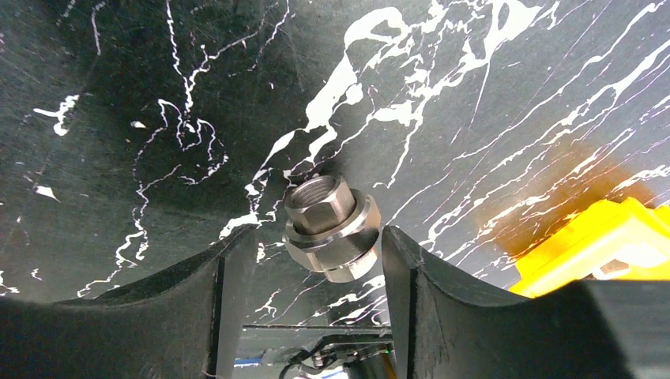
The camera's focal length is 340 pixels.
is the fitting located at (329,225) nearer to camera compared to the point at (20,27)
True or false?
false
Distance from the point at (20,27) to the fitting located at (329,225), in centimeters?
They're about 10.5 centimeters apart.
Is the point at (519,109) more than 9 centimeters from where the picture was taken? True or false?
true
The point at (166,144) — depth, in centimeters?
Depth: 11.7 centimeters.
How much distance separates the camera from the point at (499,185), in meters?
The depth is 0.214 meters.
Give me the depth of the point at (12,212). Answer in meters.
It's 0.118 meters away.
